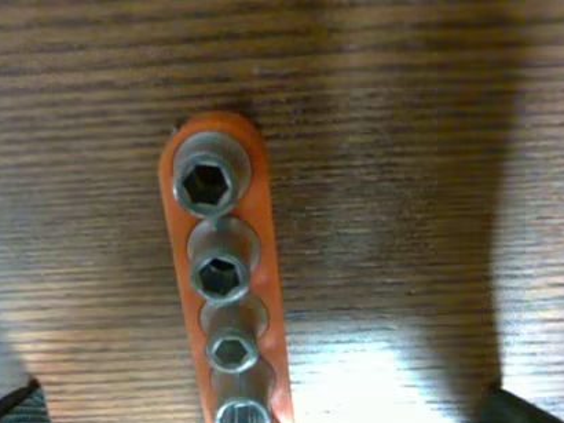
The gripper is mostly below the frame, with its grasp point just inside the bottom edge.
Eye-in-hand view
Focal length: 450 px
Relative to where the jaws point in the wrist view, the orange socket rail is 60 mm up.
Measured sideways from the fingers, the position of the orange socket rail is 5 mm left.
